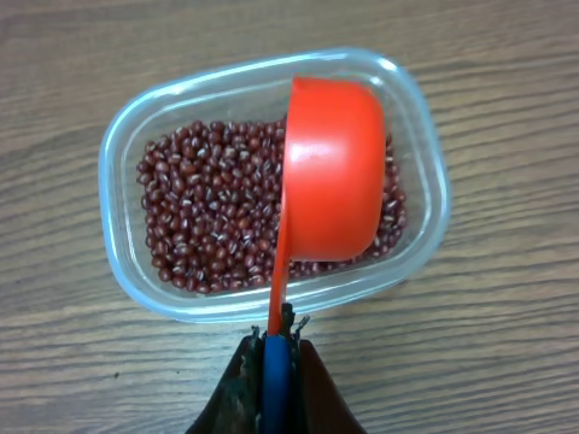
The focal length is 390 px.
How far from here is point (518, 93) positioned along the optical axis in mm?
258

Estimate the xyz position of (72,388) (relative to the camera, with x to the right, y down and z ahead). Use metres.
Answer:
(-0.132, 0.105, 0.238)

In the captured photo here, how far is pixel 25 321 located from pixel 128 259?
127 millimetres

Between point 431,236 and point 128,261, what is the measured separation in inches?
5.31

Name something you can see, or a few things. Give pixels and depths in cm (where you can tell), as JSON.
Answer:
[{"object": "clear tub", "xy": [113, 241]}, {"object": "red scoop", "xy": [335, 169], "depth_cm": 10.9}, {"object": "beans", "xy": [208, 223], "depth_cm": 20.7}]

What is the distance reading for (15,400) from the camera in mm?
239

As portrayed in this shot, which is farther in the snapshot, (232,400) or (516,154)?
(516,154)

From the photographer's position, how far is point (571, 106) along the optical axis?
254 millimetres

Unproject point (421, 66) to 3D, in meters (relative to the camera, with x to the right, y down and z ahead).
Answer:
(0.090, -0.102, 0.264)

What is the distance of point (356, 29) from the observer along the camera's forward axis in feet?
0.894

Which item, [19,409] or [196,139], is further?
[19,409]

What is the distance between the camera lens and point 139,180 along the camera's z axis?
199 mm

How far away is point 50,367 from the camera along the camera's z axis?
0.791ft

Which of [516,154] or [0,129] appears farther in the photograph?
[0,129]

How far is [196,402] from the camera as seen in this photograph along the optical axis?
23.3 cm

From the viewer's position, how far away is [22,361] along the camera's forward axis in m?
0.243

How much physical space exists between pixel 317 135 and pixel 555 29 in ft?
0.842

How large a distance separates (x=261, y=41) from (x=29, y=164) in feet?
0.594
